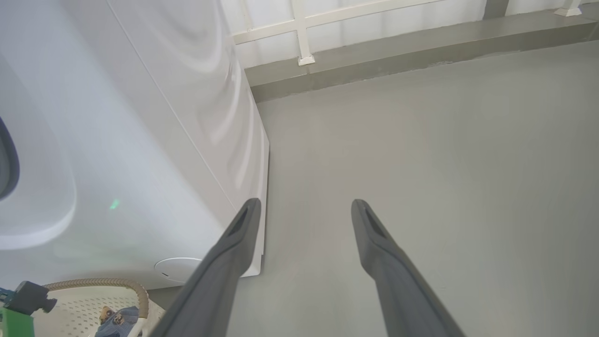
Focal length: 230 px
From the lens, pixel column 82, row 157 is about 21 cm away.
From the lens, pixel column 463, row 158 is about 52 cm away.
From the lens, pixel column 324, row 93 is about 90 cm away.
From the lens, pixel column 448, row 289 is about 34 cm away.
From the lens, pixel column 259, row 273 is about 42 cm away.
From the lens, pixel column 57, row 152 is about 21 cm away.
